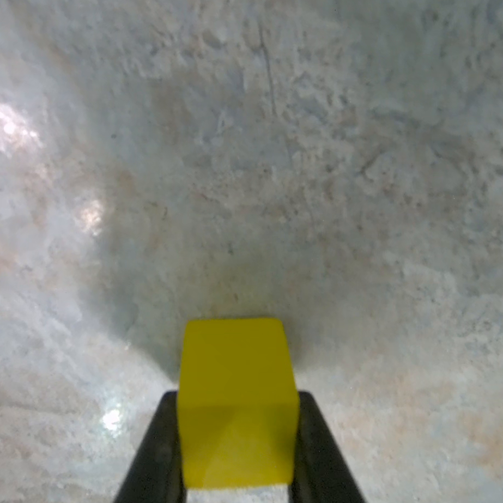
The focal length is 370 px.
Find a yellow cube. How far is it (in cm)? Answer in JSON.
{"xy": [239, 397], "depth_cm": 7.6}
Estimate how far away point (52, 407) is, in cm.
10.1
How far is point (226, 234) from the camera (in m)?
0.086
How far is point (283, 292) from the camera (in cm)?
9.3
